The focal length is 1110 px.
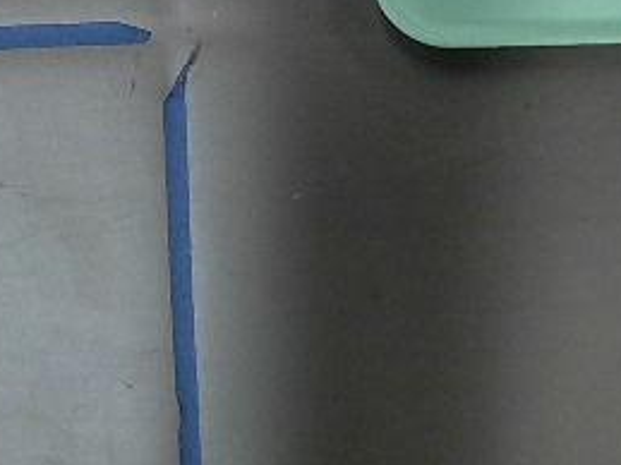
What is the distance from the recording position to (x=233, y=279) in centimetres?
49.9

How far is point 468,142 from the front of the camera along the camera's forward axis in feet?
1.616

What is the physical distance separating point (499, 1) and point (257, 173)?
0.129 meters

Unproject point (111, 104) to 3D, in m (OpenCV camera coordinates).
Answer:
(-0.087, -0.056, 0.479)

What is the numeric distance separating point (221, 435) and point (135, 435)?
0.040m

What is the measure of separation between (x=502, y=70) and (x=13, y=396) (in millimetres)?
264

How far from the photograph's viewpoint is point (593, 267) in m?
0.508

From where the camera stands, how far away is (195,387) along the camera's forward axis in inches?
20.06

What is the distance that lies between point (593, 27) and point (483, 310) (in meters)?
0.135

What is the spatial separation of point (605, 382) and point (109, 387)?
229 millimetres

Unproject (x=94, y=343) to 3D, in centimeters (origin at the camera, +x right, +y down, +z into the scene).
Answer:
(-9.8, 5.0, 50.1)

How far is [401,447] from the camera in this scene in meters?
0.522

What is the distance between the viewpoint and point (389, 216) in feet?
1.633

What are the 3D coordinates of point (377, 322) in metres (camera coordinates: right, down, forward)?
(0.030, 0.041, 0.508)

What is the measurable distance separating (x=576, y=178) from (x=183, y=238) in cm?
17.8

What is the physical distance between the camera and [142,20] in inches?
18.60

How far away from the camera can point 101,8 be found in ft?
1.543

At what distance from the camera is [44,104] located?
47.7 cm
